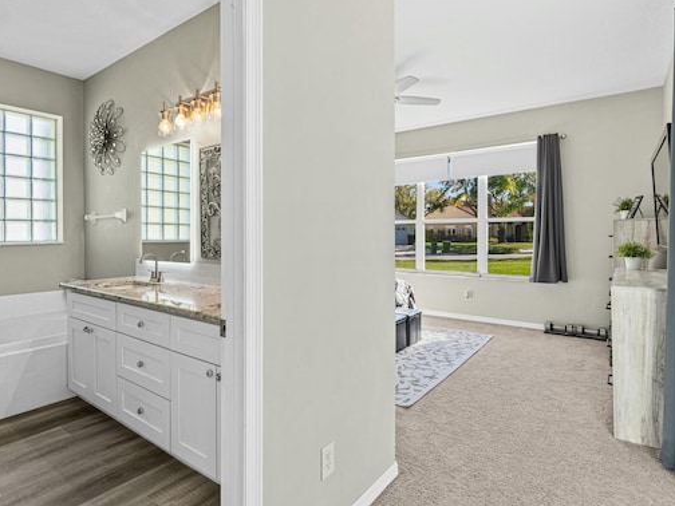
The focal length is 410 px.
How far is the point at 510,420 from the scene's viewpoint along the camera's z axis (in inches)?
101

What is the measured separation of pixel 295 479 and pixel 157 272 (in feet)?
7.33

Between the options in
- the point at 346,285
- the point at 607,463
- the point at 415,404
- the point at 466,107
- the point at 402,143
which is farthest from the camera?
the point at 402,143

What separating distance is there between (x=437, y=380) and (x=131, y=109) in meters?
3.46

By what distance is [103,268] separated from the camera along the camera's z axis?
3.91 meters

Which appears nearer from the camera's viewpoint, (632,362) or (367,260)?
(367,260)

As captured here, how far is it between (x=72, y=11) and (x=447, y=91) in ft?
11.4

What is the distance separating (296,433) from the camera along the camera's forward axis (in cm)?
138

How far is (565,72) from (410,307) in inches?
112

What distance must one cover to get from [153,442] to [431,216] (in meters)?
4.88

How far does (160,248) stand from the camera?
10.8ft

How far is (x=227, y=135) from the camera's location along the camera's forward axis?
123 centimetres

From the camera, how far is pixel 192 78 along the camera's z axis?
119 inches

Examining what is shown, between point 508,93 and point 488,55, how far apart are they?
1.08 meters

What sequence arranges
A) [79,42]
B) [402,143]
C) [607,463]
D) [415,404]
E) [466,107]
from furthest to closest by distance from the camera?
[402,143], [466,107], [79,42], [415,404], [607,463]

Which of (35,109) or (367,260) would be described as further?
(35,109)

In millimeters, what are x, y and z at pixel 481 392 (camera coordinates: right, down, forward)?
(1071, 1043, 3000)

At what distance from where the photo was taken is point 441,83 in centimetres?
425

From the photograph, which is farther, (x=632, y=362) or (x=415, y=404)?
(x=415, y=404)

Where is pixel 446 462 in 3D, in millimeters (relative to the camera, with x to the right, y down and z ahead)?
(565, 1086, 2085)

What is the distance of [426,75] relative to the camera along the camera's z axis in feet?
13.3

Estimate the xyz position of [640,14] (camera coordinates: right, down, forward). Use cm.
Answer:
(219, -172, 293)

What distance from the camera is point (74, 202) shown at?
409 cm
